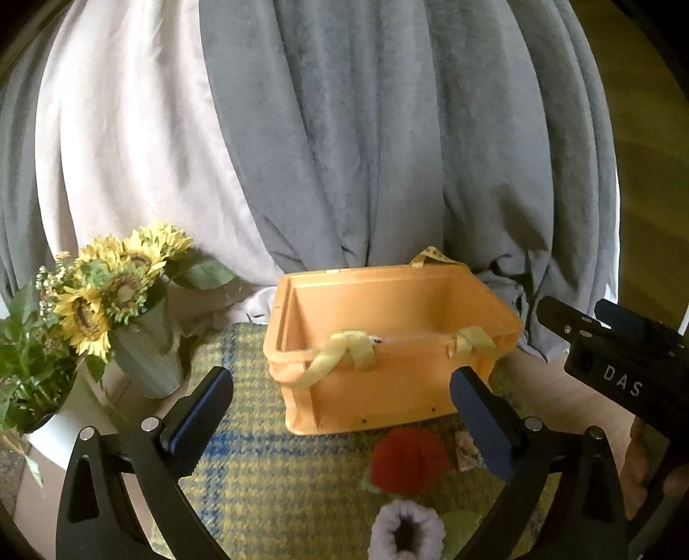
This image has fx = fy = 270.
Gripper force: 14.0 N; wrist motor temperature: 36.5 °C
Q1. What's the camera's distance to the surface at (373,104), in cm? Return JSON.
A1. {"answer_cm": 32.2}

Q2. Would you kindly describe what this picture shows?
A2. Black gripper fingers are in front of an open orange bin with yellow ribbons, with a red fuzzy object and a pale fluffy ring nearby, sunflowers and a leafy plant to the left, and grey and pale curtains behind.

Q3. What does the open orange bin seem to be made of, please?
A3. Hard plastic

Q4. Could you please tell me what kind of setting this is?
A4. It is an indoor spot in front of long curtains.

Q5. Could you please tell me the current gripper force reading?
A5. The gripper force reading is 14.0 N.

